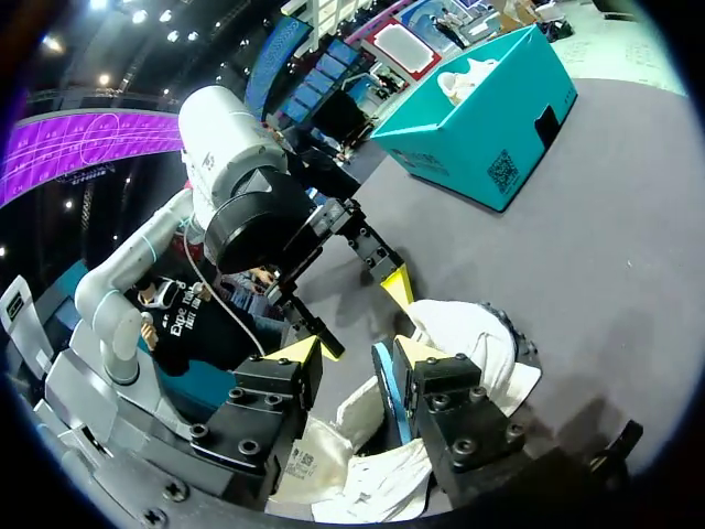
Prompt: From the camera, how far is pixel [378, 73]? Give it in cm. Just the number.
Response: 555.2

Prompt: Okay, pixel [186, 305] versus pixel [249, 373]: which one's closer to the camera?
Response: pixel [249, 373]

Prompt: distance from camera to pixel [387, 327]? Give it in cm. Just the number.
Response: 32.8

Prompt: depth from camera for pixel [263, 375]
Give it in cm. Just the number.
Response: 7.2

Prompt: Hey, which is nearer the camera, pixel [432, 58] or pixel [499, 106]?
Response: pixel [499, 106]

